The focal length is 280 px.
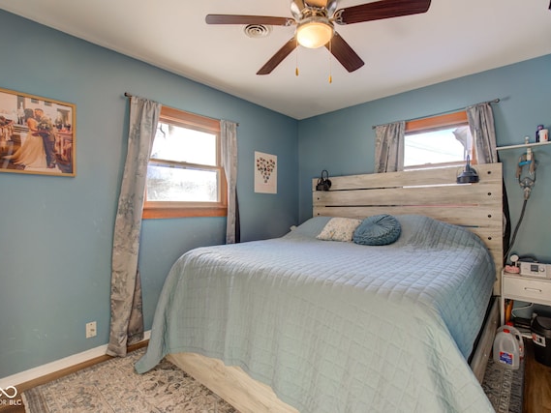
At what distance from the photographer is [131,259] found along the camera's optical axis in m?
2.37

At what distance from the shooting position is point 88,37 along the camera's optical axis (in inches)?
86.4

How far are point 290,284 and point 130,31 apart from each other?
2.20m

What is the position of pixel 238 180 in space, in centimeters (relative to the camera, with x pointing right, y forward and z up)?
(-44, 334, 32)

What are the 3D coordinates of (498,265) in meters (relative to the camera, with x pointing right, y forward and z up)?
(1.97, 2.35, -0.52)

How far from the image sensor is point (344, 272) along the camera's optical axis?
55.8 inches

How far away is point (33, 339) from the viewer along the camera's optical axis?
1990mm

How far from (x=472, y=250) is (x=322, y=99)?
7.67ft

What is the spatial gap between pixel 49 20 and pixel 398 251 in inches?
120

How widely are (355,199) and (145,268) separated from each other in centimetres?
242

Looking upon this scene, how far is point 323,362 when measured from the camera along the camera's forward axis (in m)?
1.17

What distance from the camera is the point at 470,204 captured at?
8.42 feet

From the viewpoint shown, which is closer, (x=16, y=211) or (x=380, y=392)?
(x=380, y=392)

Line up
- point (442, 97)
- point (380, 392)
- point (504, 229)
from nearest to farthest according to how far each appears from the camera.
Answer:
1. point (380, 392)
2. point (504, 229)
3. point (442, 97)

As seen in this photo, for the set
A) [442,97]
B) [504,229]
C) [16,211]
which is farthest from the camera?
[442,97]

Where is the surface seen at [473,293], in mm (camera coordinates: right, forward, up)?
(1055, 1426, -465)

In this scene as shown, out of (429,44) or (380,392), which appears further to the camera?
(429,44)

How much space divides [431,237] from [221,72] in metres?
2.54

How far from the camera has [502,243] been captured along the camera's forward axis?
237 centimetres

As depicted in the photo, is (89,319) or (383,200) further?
(383,200)

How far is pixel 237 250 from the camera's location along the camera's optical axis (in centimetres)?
223

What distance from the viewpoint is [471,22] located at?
6.32 feet

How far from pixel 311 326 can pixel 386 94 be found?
2.98m
